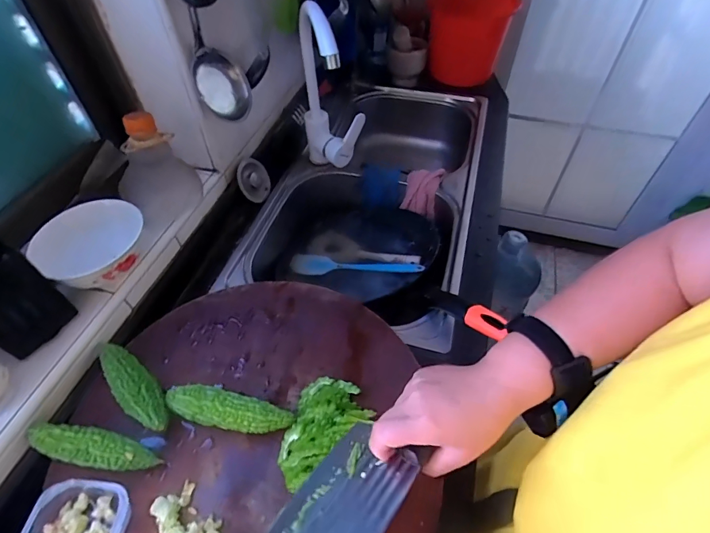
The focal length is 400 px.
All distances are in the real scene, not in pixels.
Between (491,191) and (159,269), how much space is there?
1.301m

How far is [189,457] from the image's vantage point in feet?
1.449

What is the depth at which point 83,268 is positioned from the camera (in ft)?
1.749

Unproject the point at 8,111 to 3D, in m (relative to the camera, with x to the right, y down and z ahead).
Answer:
(-0.533, -0.239, 0.611)

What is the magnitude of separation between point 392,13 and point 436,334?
0.772 meters

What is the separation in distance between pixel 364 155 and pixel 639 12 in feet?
2.522

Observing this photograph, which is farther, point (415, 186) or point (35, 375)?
point (415, 186)

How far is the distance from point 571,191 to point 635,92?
39.2 centimetres

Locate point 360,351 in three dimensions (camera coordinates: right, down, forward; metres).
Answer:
(0.007, 0.108, 0.504)

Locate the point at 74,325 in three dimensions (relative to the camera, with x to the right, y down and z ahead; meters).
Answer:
(-0.366, 0.078, 0.518)

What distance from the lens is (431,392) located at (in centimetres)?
33.8

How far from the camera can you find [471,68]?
43.82 inches

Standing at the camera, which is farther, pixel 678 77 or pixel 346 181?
pixel 678 77

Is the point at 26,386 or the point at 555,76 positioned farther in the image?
the point at 555,76

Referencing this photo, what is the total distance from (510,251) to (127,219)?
0.973 m

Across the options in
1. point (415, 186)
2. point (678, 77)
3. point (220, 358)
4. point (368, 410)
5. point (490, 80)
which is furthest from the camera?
point (678, 77)

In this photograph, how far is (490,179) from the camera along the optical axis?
152.4 centimetres

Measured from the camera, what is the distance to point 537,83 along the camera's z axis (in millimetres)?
1203

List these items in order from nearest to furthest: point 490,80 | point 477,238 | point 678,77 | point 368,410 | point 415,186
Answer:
1. point 368,410
2. point 415,186
3. point 490,80
4. point 678,77
5. point 477,238

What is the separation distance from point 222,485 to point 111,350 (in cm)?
22.0

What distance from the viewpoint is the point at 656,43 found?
3.454 ft

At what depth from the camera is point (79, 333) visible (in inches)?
20.41

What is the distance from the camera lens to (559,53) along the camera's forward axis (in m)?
1.124
